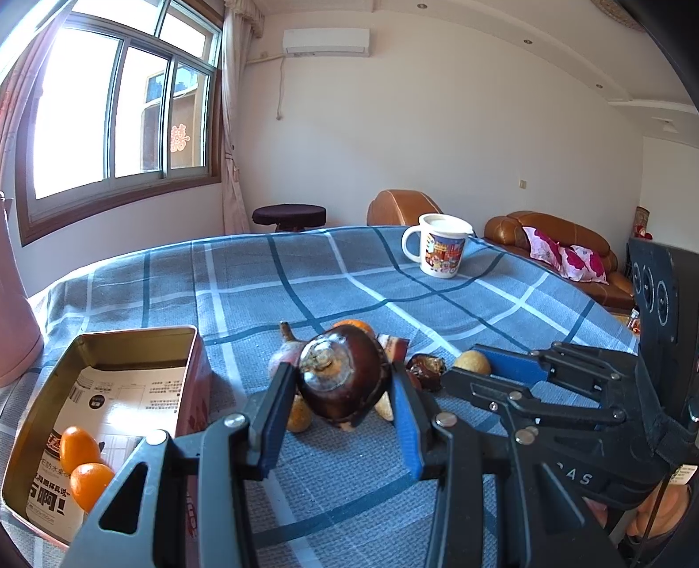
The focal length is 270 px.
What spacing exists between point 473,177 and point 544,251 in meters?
0.99

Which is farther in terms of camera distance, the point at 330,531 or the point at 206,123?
the point at 206,123

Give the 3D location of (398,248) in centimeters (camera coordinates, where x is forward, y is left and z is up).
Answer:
(51.1, -9.3, 6.8)

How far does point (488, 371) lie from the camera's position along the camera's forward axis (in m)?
0.15

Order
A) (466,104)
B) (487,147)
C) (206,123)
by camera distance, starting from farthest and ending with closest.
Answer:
(487,147), (466,104), (206,123)

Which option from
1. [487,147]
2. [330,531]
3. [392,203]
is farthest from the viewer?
[487,147]

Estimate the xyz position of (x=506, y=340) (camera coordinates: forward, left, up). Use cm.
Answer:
(29.5, -19.9, -6.8)

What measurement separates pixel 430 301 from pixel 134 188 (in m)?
1.57

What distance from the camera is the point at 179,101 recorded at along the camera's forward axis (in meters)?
1.37

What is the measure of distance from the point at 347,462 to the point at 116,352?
0.767ft

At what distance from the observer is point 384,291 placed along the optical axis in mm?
394

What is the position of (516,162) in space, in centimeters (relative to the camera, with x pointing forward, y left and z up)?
(220.9, -173.2, 127.9)

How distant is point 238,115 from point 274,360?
2.68 meters

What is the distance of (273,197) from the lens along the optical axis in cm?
240.1

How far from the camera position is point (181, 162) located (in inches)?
64.44

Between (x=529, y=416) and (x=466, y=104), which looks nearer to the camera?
(x=529, y=416)

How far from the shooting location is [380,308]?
1.131ft

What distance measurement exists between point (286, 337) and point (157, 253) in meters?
0.30

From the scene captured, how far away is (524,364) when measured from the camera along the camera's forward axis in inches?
5.51

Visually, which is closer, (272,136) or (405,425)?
(405,425)

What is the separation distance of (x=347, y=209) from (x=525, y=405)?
249.3 centimetres

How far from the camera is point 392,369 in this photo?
109 millimetres

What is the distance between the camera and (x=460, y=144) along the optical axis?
2.18 meters
